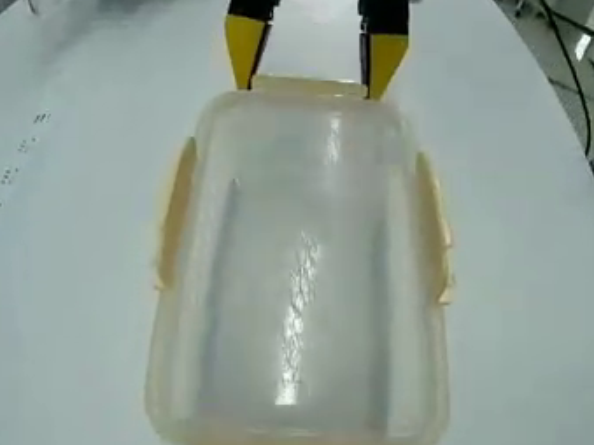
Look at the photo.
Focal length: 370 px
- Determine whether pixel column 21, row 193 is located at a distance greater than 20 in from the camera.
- no
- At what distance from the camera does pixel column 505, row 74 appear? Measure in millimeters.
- 376 mm
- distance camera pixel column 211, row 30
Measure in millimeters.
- 415 mm
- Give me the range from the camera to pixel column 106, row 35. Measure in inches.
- 17.4 in
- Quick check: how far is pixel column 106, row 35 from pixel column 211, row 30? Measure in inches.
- 6.8 in
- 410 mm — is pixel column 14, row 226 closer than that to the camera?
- yes
